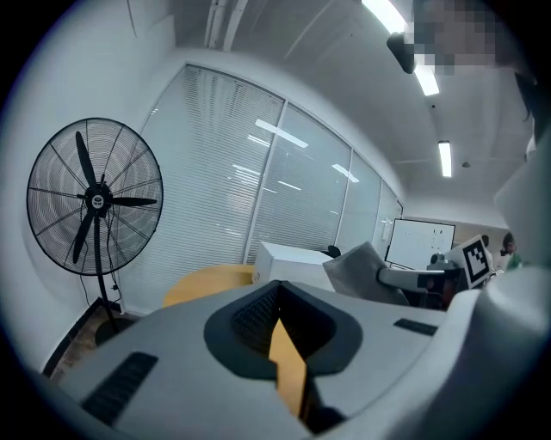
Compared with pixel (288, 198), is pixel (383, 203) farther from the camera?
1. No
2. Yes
2
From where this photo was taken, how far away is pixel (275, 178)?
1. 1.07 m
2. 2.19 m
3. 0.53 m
1
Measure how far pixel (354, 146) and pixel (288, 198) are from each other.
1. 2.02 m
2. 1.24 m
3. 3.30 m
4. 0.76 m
2
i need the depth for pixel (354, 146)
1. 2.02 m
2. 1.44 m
2
